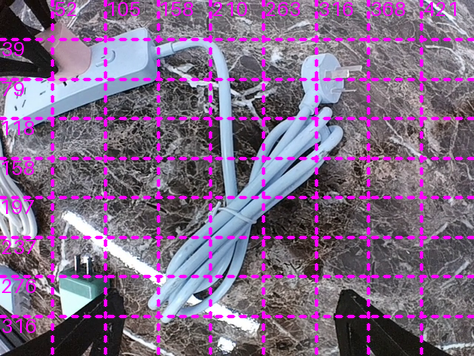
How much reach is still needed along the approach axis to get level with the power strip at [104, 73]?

approximately 0.127 metres

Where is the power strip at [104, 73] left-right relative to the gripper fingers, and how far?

0.100 metres to the left

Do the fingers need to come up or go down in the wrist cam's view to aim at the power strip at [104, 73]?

up

